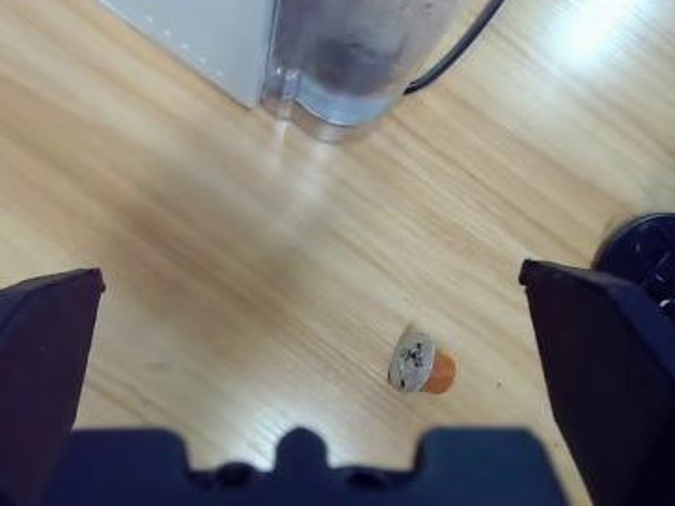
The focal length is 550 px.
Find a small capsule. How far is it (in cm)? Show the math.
Location: (422, 361)
Endpoints: (394, 352), (452, 382)
Span in pixels = sqrt((452 - 394)^2 + (382 - 352)^2) = 65 px
Actual span: about 3.8 cm
Depth = focal length * actual span / span in pixels = 550 * 3.8 / 65 = 32.2 cm
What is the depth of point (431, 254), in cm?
33.6
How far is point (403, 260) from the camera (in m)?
0.333
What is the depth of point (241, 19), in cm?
24.8
